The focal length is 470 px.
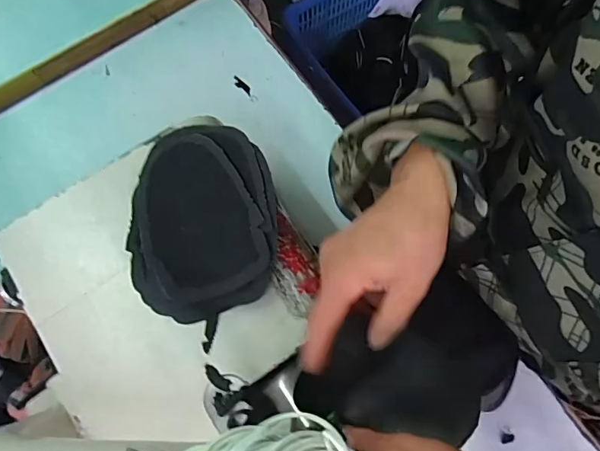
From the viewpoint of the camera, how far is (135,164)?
0.400 meters

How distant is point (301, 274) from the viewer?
1.255 ft

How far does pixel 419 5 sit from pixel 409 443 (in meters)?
1.461

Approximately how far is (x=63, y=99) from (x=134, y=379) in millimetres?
383

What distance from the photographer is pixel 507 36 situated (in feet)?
1.032

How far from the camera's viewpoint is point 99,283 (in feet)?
1.238

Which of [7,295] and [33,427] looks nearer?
[33,427]

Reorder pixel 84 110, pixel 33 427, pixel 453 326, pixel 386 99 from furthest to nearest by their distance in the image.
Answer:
pixel 386 99
pixel 84 110
pixel 453 326
pixel 33 427

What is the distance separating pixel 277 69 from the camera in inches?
23.34

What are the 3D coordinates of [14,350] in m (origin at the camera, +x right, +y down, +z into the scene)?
(-0.275, 0.121, 0.456)

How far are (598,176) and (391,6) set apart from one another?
132.4 centimetres

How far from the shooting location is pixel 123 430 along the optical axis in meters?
0.354

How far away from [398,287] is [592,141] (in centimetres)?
13.9

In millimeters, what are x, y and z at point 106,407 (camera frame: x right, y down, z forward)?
(-147, 138, 359)

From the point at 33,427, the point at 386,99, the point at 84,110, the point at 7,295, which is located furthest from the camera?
the point at 386,99

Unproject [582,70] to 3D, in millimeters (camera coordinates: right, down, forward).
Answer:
(146, -80, 239)

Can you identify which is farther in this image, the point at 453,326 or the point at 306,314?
the point at 453,326

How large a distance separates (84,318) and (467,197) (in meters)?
0.302

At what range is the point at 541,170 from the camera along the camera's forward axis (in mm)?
340

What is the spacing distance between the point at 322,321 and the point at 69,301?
0.209m

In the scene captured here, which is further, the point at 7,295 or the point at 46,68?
the point at 46,68

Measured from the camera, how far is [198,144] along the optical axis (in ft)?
1.250

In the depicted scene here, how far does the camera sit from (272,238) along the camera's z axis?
1.185ft
